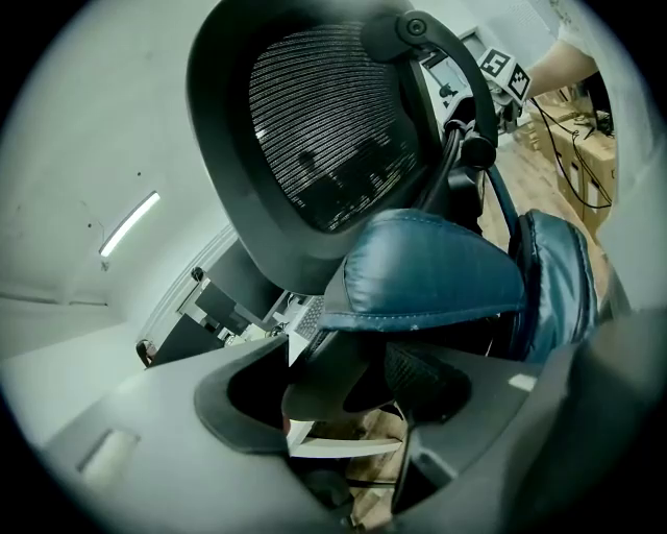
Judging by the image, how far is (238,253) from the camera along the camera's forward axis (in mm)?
598

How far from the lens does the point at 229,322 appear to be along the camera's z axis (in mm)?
843

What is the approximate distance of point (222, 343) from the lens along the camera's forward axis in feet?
2.56

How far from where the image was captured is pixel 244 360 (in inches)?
2.00

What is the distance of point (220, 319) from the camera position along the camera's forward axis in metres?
0.81

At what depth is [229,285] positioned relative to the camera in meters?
0.54

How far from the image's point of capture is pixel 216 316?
31.22 inches

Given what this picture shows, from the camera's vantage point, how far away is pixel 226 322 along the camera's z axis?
0.83m

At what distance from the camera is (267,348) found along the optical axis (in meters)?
0.06
